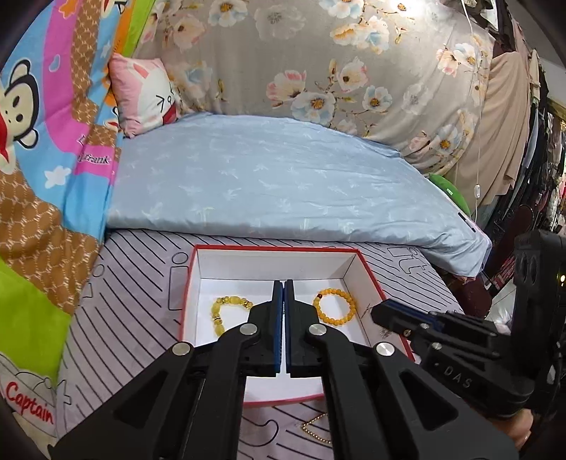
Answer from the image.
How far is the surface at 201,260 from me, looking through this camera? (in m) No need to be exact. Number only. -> 0.27
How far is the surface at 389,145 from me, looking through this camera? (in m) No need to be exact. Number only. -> 1.08
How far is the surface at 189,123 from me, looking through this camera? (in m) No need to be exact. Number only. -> 0.79
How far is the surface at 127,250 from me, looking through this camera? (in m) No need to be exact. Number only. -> 0.29
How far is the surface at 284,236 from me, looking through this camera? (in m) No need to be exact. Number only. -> 0.38
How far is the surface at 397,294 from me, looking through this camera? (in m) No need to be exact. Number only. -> 0.33
